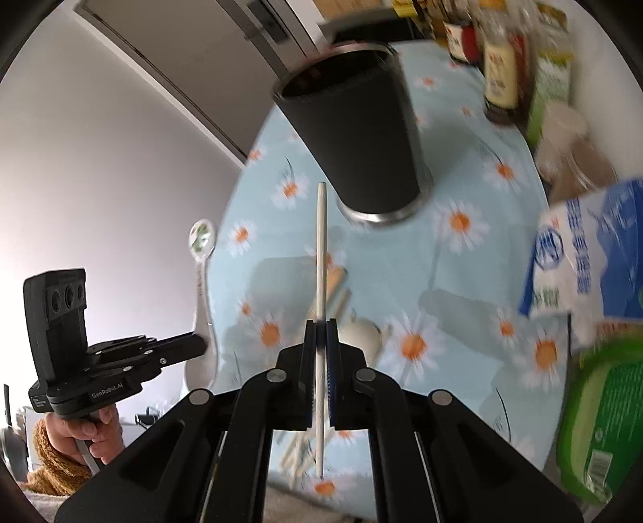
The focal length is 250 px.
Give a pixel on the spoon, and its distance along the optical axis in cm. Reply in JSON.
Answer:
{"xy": [202, 241], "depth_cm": 17.9}

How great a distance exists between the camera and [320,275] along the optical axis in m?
0.129

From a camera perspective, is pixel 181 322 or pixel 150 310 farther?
pixel 181 322

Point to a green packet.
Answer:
(602, 423)

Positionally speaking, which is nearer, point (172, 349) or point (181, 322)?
point (172, 349)

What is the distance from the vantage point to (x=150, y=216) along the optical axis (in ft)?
3.755

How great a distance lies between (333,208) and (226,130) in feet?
5.111

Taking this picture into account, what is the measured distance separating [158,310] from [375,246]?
1400mm

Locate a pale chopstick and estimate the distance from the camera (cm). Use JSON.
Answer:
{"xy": [321, 249], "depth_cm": 12.8}

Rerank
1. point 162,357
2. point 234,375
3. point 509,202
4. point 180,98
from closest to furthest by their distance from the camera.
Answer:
point 162,357 < point 509,202 < point 234,375 < point 180,98

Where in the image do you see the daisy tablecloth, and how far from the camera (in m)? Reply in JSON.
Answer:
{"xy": [462, 281], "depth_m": 0.203}

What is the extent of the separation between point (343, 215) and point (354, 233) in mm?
29

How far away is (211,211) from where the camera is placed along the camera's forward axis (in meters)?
1.567

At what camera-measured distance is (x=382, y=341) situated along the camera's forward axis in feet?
0.715

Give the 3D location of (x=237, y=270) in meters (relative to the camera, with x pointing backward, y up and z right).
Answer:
(-0.334, -0.005, -0.113)

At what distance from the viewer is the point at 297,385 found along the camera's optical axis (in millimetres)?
77

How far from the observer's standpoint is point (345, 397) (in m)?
0.073

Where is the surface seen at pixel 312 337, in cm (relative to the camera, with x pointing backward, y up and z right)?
(-10.7, -3.1, -0.3)

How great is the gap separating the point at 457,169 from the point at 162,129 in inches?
63.00

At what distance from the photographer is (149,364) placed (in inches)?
5.46

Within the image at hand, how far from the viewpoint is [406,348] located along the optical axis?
206mm
